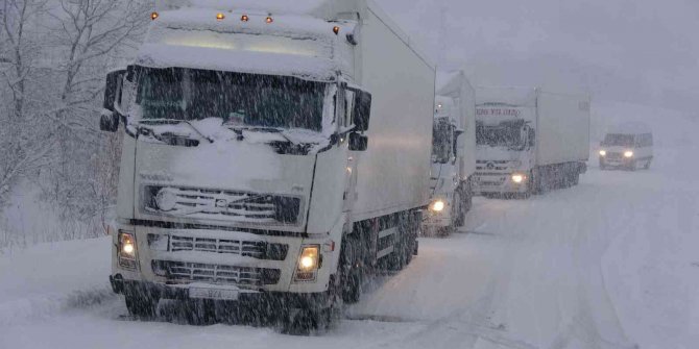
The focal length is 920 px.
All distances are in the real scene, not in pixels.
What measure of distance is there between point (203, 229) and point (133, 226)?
0.70 metres

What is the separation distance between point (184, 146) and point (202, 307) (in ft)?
5.83

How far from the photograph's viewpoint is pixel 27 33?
79.1ft

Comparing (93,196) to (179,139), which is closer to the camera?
(179,139)

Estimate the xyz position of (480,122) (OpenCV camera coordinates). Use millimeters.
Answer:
(4608, -1836, 32469)

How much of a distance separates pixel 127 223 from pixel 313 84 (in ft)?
7.47

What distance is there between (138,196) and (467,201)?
1788 cm

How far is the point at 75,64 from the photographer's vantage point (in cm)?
2450

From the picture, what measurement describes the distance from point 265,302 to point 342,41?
2.83 m

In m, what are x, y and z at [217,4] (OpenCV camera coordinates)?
(-1.38, -1.78, 9.66)

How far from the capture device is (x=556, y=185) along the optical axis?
40938 mm

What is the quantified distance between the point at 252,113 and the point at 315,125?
0.63m

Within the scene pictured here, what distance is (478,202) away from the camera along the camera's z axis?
32594 mm

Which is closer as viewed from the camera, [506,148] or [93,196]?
[93,196]

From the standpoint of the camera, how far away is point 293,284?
9000mm

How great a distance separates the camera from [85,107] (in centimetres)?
2488

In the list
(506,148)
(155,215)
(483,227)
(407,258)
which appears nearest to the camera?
(155,215)

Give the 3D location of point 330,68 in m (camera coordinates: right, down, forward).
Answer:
(-0.19, -1.06, 9.20)

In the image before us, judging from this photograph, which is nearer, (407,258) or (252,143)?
(252,143)

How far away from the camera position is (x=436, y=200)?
2134cm

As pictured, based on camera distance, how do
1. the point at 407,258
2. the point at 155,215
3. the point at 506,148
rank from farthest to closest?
1. the point at 506,148
2. the point at 407,258
3. the point at 155,215

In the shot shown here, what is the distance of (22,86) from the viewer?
23688mm

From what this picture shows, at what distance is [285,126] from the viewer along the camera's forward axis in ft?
30.0
